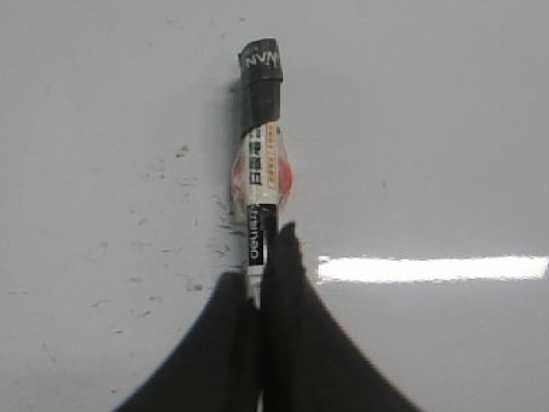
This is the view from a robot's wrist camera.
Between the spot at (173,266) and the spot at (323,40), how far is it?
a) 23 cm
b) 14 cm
b
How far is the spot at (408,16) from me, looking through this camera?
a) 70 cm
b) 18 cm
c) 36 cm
c
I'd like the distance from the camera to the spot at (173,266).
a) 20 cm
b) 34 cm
b
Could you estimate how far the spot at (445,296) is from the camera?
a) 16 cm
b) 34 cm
b
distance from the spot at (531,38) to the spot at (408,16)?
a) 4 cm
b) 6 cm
b
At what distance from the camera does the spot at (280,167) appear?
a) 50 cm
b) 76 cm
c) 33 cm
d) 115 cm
c
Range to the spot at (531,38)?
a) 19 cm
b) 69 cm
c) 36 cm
c
